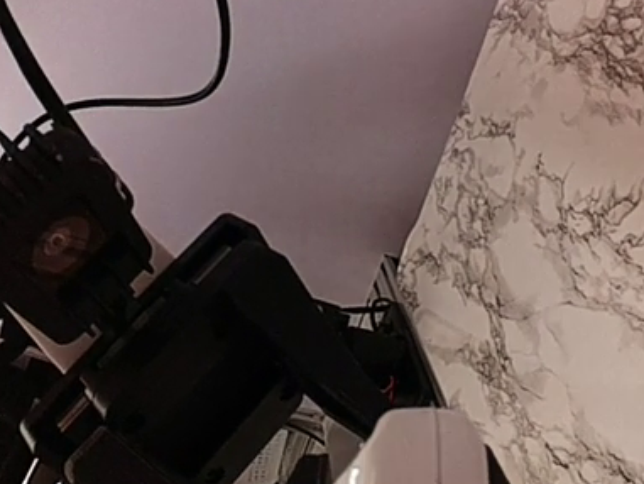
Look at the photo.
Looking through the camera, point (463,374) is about 48 centimetres away.
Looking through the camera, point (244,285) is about 17 centimetres away.
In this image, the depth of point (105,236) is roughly 13 centimetres.
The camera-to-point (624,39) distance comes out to 35 centimetres.
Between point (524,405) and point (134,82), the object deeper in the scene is point (134,82).
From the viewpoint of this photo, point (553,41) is 46 centimetres away.
